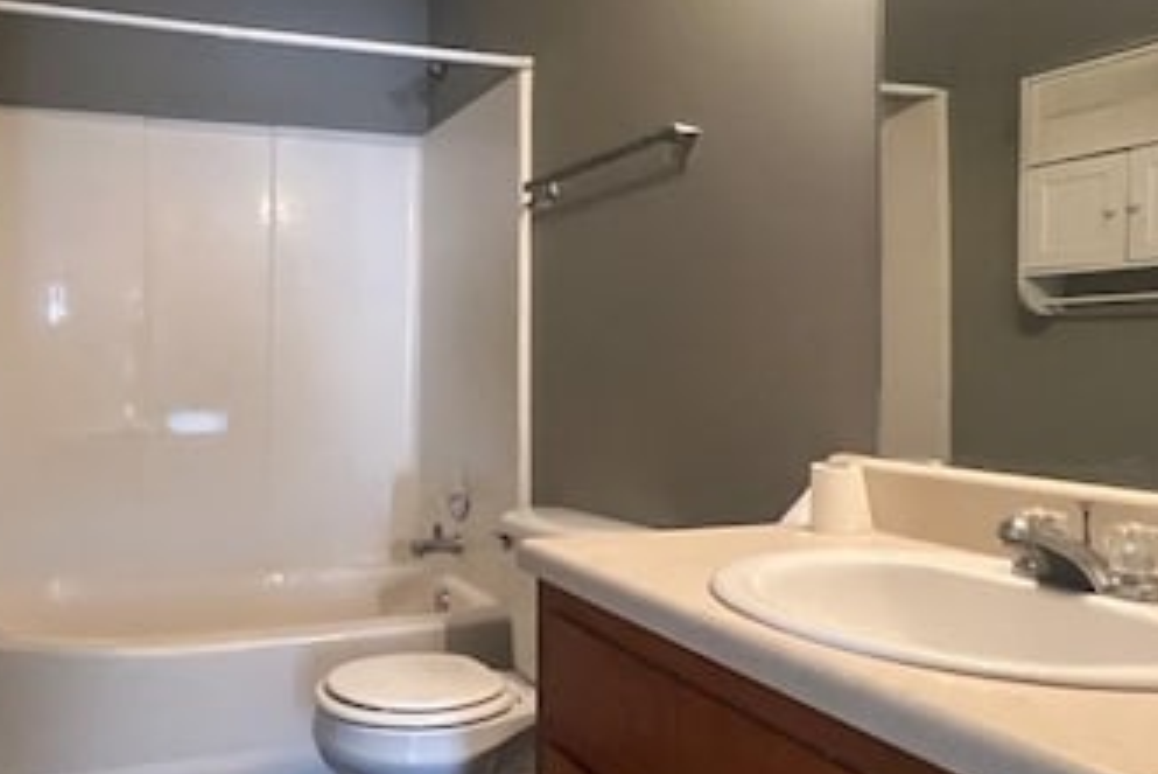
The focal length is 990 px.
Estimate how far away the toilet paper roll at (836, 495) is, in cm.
143.1
